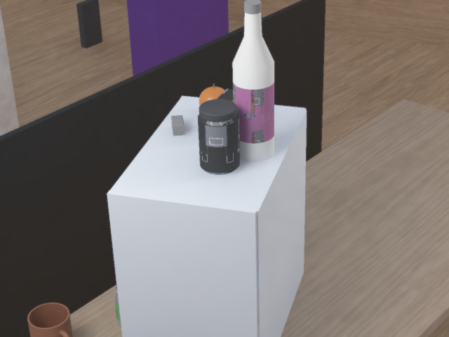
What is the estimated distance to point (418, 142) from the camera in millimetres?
2651

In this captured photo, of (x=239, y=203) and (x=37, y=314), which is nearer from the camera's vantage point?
(x=239, y=203)

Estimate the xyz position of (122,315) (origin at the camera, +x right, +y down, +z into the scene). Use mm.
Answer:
(-198, 285, 1760)

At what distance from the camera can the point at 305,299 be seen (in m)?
2.02

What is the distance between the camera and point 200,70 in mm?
2590

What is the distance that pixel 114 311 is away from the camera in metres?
2.00

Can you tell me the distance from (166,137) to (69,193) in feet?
2.00

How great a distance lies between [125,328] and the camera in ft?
5.82

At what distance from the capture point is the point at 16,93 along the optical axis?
4577 millimetres

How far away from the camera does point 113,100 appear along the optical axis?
7.731ft

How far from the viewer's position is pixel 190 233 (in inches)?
63.63

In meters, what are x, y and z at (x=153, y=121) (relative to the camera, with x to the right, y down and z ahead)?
(-0.196, -0.130, 2.501)

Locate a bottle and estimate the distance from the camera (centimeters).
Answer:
(254,89), 163.8 centimeters

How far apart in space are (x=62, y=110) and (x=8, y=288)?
1.535 feet

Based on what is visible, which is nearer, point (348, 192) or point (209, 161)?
point (209, 161)

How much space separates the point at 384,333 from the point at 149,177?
626 mm

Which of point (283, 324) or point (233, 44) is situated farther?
point (233, 44)

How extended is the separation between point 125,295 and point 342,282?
1.867 feet
